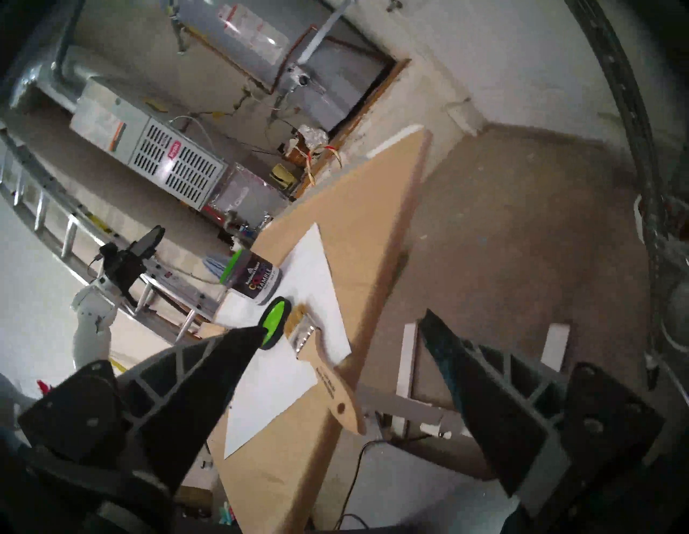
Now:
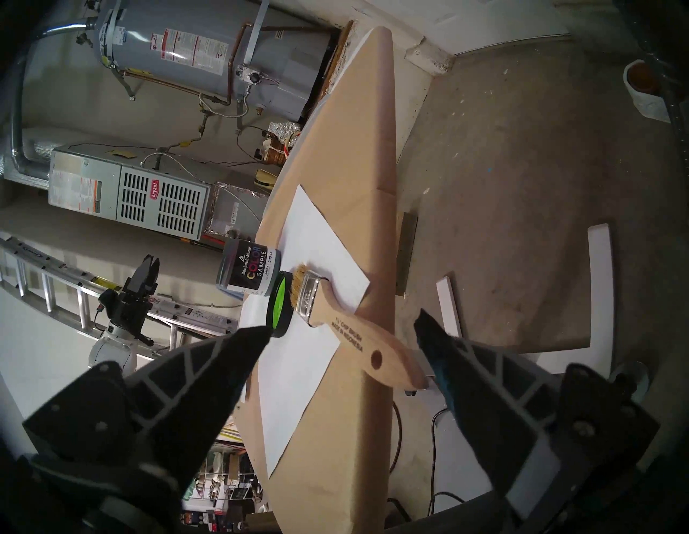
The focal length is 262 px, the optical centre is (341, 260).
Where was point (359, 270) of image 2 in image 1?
[346, 338]
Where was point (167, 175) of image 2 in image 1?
[190, 140]
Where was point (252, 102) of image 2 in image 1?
[293, 100]
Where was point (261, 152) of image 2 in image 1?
[285, 148]
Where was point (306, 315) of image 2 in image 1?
[296, 349]
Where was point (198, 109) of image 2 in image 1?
[240, 87]
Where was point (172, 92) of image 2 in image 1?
[220, 62]
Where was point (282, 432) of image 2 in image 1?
[247, 428]
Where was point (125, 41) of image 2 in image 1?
[195, 1]
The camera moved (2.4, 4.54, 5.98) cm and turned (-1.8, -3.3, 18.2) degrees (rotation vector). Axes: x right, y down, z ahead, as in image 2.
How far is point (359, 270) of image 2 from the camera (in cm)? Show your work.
In image 1: (346, 338)
Lens distortion: small
With the camera's turn undone = (346, 338) rotated by (1.8, 3.3, -18.2) degrees = (384, 322)
Parallax in y = 322 - 270 = 52 px
Pixels from centre = 322 - 260 = 62 px
Depth = (focal length * move down - pixels from centre * move ahead) / parallax = (262 * 4.54 - 62 * 5.98) / 52 = (1189.48 - 370.76) / 52 = 818.72 / 52 = 15.7 cm
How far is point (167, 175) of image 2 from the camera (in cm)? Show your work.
In image 1: (190, 140)
Lens distortion: too large to triangulate
Estimated depth ≈ 136.9 cm
